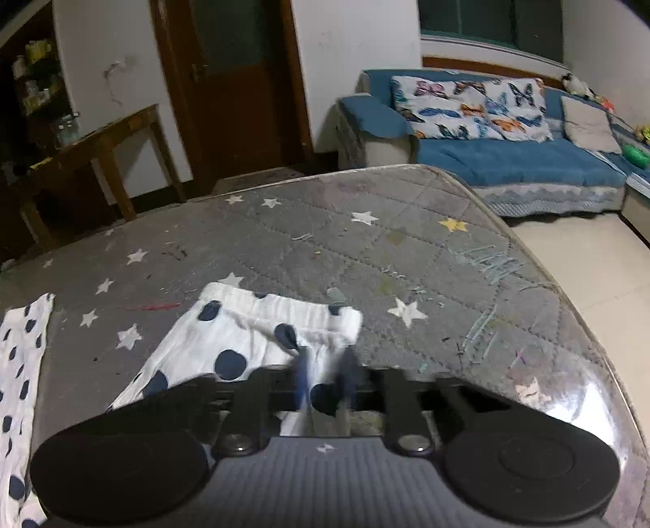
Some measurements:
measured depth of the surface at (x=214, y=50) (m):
1.51
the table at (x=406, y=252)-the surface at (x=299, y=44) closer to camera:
table at (x=406, y=252)
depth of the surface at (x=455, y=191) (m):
0.31
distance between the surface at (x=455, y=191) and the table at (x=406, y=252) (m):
0.13
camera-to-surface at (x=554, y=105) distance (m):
1.42
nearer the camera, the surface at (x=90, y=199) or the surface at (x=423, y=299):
surface at (x=423, y=299)
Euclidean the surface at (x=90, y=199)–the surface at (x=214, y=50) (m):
1.50
